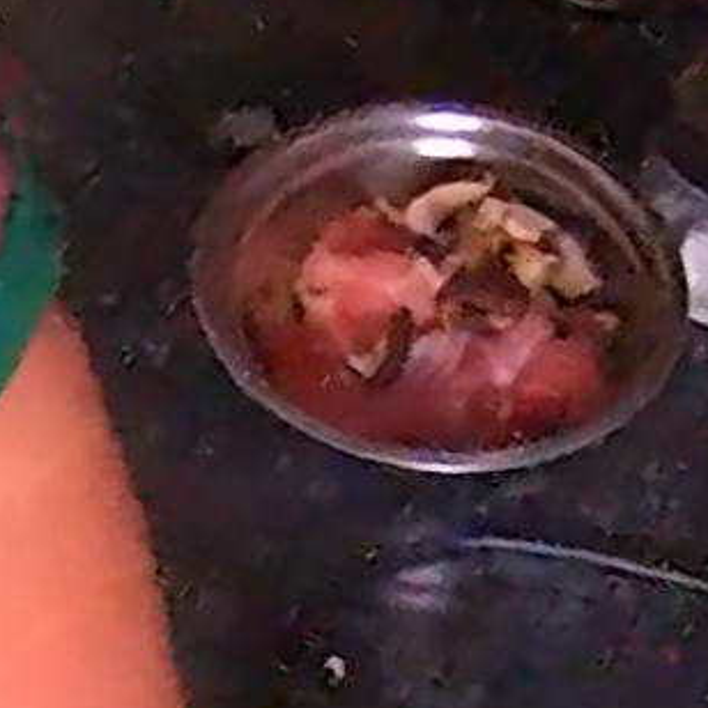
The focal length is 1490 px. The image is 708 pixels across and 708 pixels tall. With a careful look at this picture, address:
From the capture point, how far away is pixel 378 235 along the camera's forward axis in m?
0.547

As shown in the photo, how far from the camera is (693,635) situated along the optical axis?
1.526 ft

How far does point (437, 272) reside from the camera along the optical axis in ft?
1.692

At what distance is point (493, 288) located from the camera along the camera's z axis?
1.647ft

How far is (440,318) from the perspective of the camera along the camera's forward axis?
51.0cm

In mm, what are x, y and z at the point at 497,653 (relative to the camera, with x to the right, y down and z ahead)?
(46, 95, 475)

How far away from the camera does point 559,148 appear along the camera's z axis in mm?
538

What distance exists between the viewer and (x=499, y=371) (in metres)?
0.498

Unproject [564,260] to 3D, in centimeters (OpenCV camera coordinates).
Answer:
(7.6, -3.4, 53.5)

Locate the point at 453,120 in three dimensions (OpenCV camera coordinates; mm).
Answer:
(37, -87, 550)

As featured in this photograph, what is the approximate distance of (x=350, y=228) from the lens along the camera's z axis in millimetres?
551

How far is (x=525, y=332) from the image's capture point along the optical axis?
0.502m
